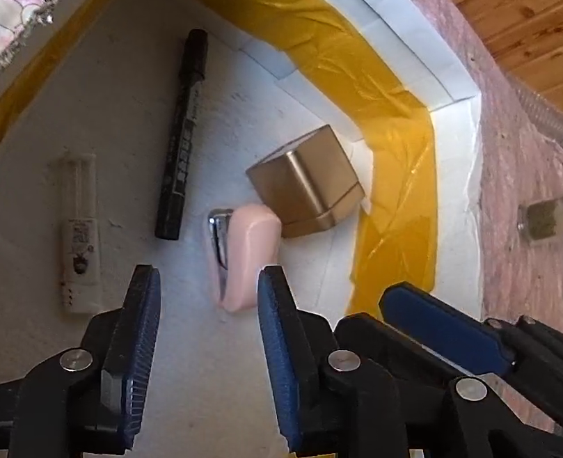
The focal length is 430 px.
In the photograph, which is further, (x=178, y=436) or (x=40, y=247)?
(x=178, y=436)

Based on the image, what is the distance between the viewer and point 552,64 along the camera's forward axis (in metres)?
0.643

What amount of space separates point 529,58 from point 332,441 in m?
0.806

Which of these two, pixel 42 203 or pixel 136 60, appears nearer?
pixel 42 203

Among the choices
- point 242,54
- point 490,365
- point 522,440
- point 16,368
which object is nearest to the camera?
point 522,440

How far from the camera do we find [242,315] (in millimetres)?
254

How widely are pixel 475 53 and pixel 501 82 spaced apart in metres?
0.105

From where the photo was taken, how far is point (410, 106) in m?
0.288

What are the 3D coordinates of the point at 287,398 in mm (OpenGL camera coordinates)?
(2, -33, -79)

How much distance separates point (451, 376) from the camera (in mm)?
113

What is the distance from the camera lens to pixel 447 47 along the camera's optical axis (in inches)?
9.21

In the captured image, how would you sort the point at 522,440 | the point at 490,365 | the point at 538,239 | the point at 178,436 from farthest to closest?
the point at 538,239 > the point at 178,436 > the point at 490,365 > the point at 522,440

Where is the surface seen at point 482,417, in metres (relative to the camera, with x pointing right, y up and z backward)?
(0.038, -0.035, -0.068)

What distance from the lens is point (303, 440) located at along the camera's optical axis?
7.2 cm

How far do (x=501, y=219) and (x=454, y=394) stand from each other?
21.63 inches

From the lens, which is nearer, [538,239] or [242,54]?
[242,54]

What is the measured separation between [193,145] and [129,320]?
6.77 inches

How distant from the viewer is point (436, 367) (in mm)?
117

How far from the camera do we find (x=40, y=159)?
186 mm

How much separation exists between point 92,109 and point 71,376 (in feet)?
0.578

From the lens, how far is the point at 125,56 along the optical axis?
0.223 metres

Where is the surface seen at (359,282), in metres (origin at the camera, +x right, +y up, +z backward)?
(0.052, -0.036, -0.279)

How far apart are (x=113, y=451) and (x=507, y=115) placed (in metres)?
0.757
